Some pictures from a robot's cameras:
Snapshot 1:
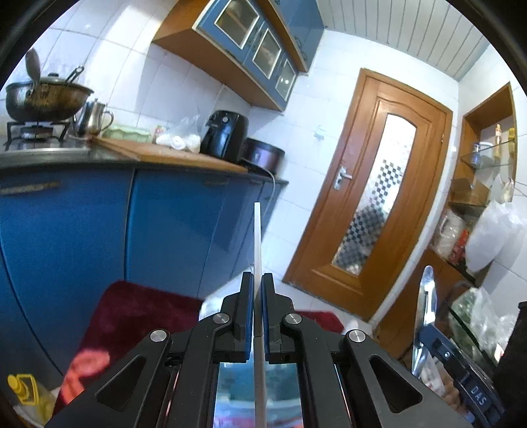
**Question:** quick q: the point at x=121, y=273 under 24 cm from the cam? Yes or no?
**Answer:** no

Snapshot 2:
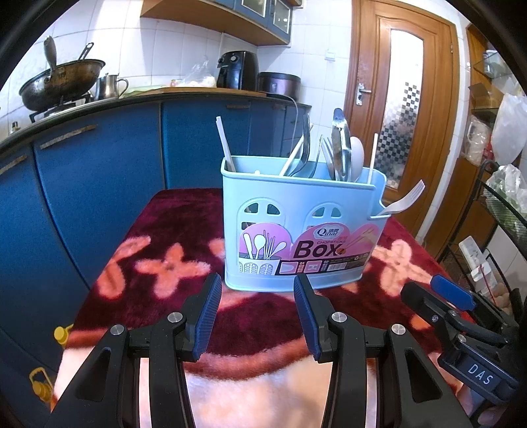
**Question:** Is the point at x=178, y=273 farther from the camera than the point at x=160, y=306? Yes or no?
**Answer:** yes

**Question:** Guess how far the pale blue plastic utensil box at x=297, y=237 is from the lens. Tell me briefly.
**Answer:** It's roughly 19.2 cm from the lens.

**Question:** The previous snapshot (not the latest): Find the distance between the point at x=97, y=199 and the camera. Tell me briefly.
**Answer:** The depth is 36.1 cm.

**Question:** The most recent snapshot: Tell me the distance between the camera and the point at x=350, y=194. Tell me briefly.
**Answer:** About 17.1 cm from the camera.

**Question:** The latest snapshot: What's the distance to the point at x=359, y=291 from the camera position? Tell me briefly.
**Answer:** Around 23.2 cm.

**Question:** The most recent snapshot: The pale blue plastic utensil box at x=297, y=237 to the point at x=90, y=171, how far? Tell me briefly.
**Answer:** Close to 50.4 cm.

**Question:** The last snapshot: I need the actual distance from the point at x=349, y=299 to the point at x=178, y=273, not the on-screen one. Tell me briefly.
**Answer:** ~21.8 cm

